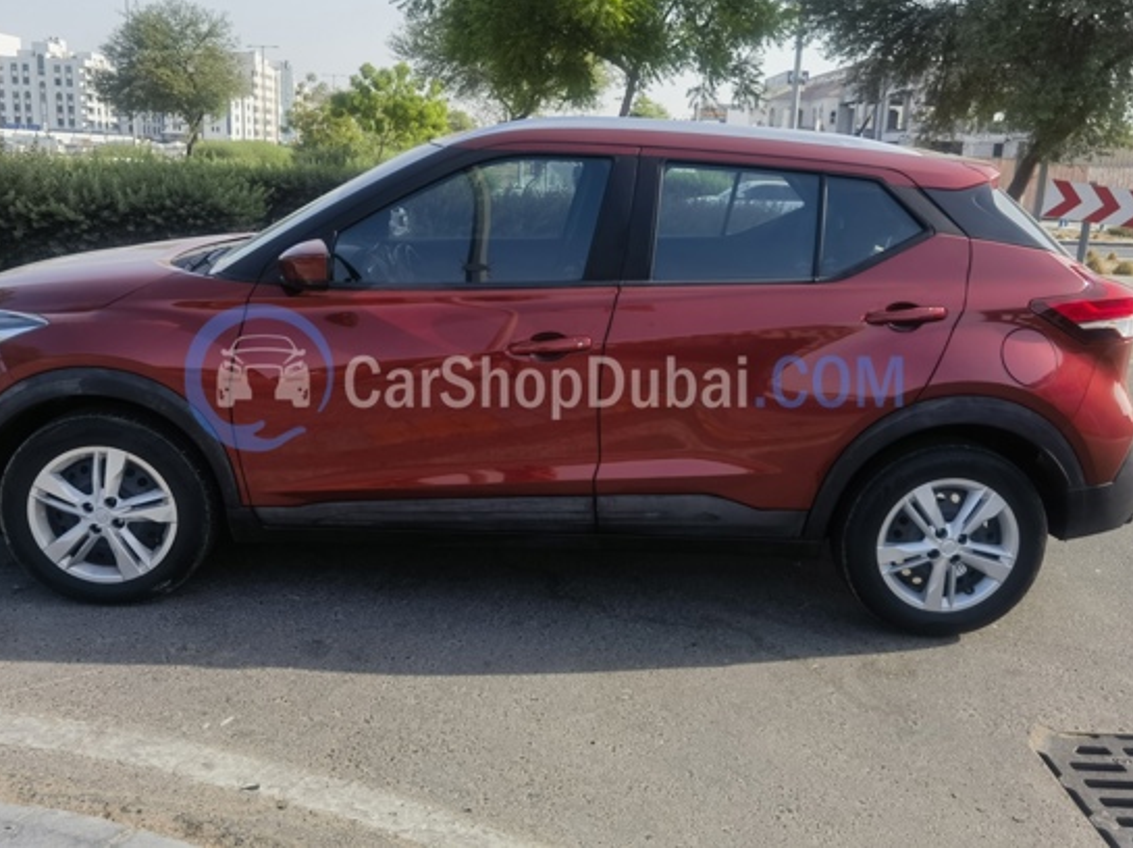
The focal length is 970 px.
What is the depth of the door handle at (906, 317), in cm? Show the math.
Endpoints: (865, 316), (947, 316)
Physical span ≈ 24.0 cm
Span in the image = 947 - 865 = 82 px
Distance = focal length · physical span / span in the image = 970 · 24.0 / 82 = 283.9 cm
